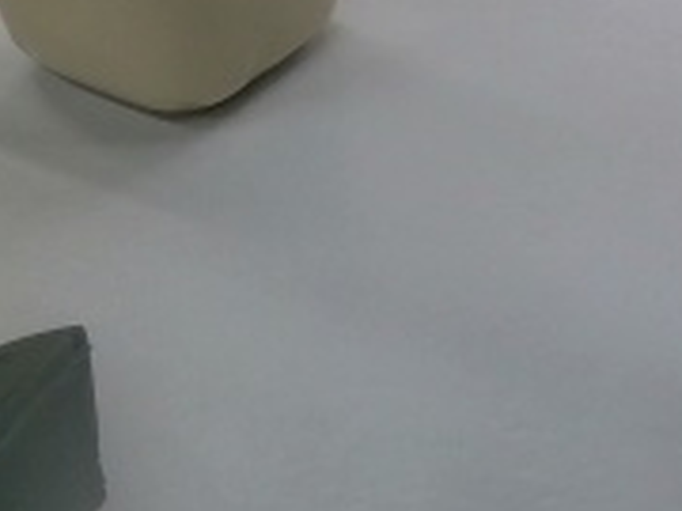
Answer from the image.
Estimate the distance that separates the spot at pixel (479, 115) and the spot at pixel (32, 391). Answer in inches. Estimated: 7.0 in.
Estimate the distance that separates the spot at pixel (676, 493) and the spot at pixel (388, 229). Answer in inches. Estimated: 3.6 in.
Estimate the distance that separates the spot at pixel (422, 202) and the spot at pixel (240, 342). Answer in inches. Estimated: 2.4 in.
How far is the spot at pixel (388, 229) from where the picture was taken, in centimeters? Roughly 20.2 cm.
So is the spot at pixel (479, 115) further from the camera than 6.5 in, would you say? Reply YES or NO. YES
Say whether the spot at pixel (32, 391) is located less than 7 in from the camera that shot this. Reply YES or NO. YES
